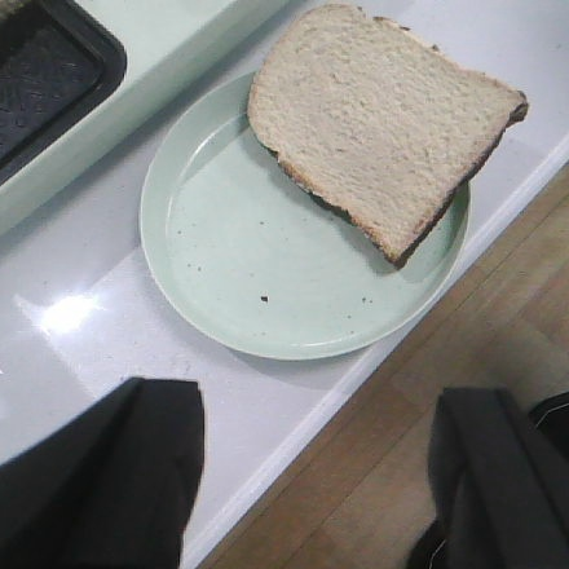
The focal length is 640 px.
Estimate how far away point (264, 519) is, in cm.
101.5
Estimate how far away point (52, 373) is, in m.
0.357
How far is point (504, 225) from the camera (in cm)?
36.0
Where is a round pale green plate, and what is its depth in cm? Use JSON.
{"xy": [261, 268], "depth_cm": 36.1}
